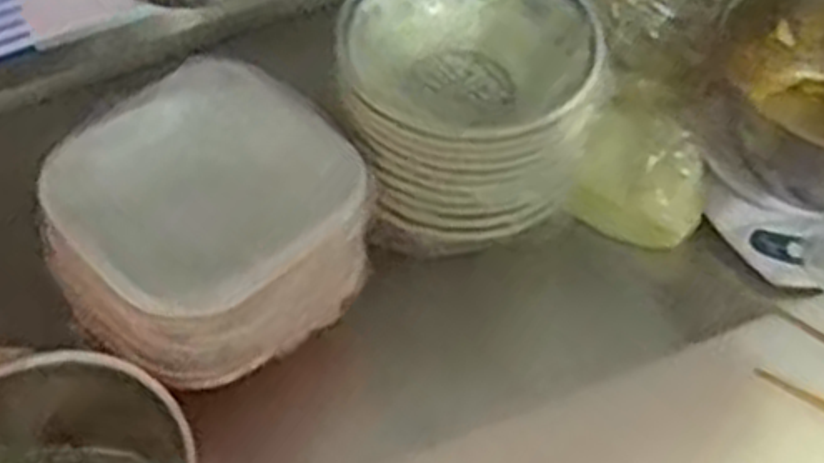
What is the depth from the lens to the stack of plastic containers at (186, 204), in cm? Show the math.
Opposite edges: (72, 315), (346, 137)
Real size across the view ≈ 21.6 cm
Size in pixels = sqrt((346 - 72)^2 + (315 - 137)^2) = 327 px
Focal length ≈ 1180 px
Distance from the camera = focal length * real size / size in pixels = 1180 * 21.6 / 327 = 77.9 cm
